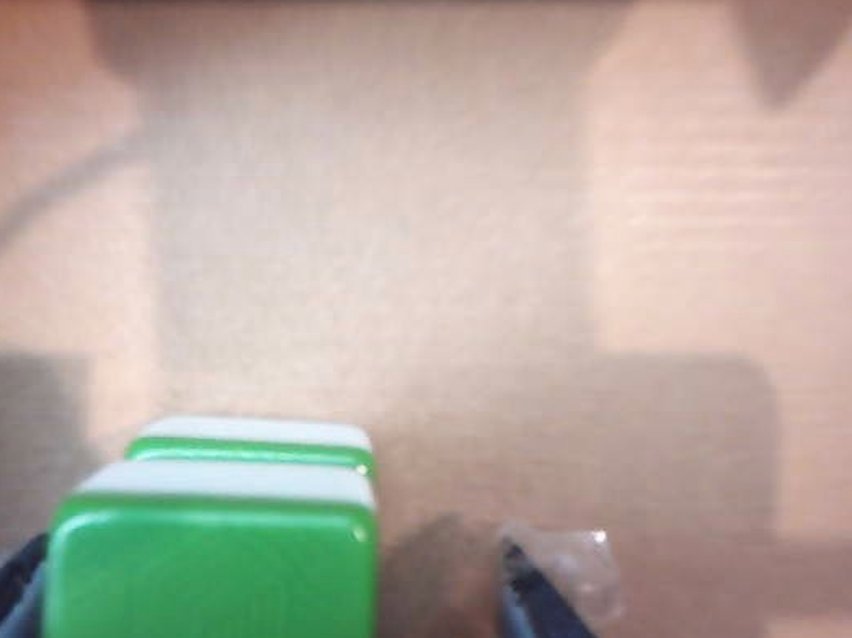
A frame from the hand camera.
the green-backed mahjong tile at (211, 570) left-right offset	0.003 m to the left
